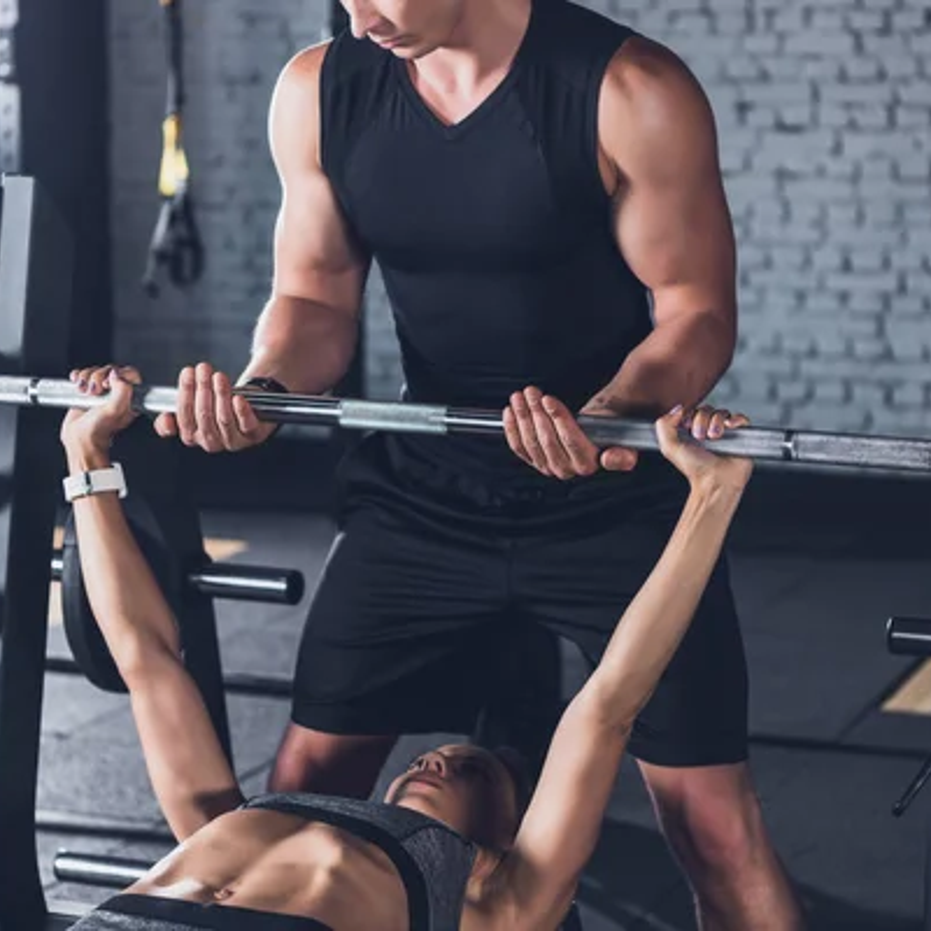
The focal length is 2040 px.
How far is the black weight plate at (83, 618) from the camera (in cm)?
242.4
